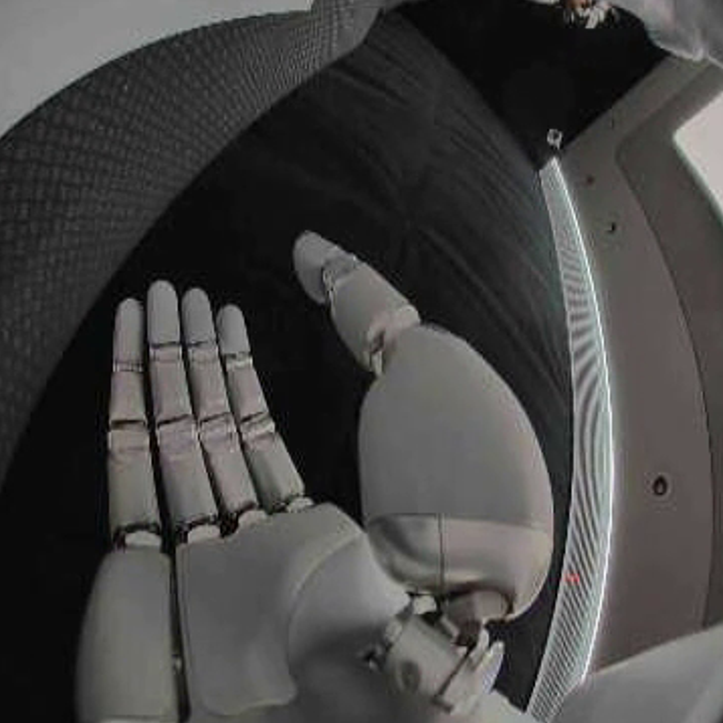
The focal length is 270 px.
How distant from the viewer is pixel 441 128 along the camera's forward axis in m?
1.168

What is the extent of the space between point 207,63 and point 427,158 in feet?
3.601

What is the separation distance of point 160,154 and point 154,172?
0.013 metres

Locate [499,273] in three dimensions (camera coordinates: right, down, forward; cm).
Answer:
(61.7, -30.0, 111.5)

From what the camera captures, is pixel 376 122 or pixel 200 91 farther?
pixel 376 122

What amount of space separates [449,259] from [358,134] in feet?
1.591

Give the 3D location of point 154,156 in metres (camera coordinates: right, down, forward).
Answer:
(-0.151, -0.126, 0.143)

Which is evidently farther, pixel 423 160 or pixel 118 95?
pixel 423 160

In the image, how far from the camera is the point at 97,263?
0.133 meters

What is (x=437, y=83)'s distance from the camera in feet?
4.309

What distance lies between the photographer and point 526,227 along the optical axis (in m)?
1.408

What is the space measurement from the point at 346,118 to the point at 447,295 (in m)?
0.624

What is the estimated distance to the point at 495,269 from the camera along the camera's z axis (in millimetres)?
1104

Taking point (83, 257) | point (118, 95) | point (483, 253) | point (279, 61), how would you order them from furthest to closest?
1. point (483, 253)
2. point (279, 61)
3. point (83, 257)
4. point (118, 95)

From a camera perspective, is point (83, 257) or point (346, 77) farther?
point (346, 77)

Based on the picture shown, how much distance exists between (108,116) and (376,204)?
0.809 metres

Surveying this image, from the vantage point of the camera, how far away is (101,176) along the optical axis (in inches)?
4.04

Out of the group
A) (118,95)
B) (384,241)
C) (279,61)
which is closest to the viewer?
(118,95)

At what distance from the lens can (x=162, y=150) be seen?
0.148 metres

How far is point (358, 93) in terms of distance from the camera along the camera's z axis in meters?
0.913

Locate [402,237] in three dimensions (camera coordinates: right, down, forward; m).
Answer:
(0.140, -0.318, 0.846)

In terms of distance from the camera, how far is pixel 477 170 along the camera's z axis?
1.245 m

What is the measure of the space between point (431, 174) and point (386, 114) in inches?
10.94
